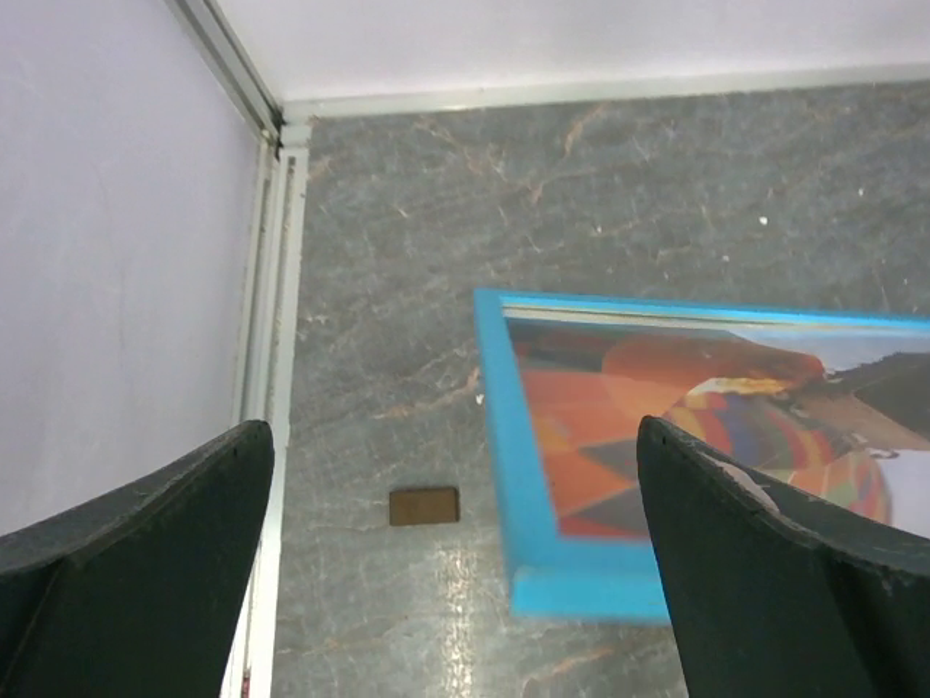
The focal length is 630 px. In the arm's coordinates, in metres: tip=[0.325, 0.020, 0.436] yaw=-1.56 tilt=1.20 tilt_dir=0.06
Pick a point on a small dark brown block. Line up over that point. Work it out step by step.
Small dark brown block: at (426, 505)
Going straight down, the gripper lands at: (512, 520)
Error right in the picture: about -0.075 m
Error up in the picture: about 0.013 m
Picture right, in the arm's axes = (cos(yaw), sin(yaw)) = (cos(-1.56), sin(-1.56)) = (0.011, -1.000)
Picture up, in the arm's axes = (-sin(yaw), cos(yaw)) = (1.000, 0.011)
Move = error right * picture right + error up * picture up = -0.075 * (0.011, -1.000) + 0.013 * (1.000, 0.011) = (0.012, 0.075) m
Target = tip + move = (0.325, 0.020) + (0.012, 0.075) = (0.337, 0.095) m
Length of the move = sqrt(0.012^2 + 0.075^2) = 0.076 m
Lined up before the move (within 0.02 m)? 0.076 >= 0.02, so no
